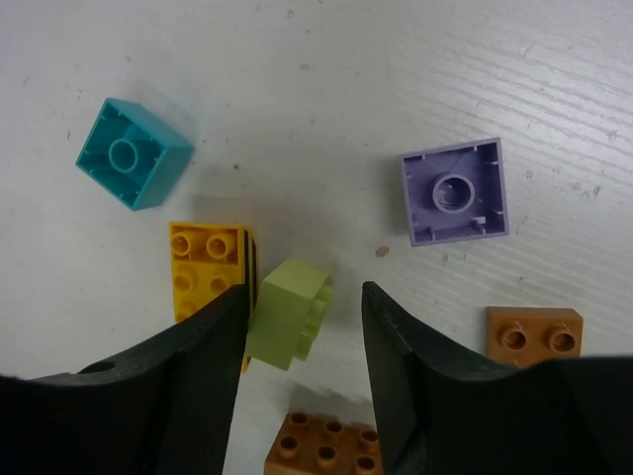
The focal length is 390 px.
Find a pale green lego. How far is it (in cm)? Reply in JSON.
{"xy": [295, 294], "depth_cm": 14.0}
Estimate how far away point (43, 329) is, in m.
0.207
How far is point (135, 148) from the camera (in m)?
0.150
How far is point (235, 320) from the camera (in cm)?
12.4
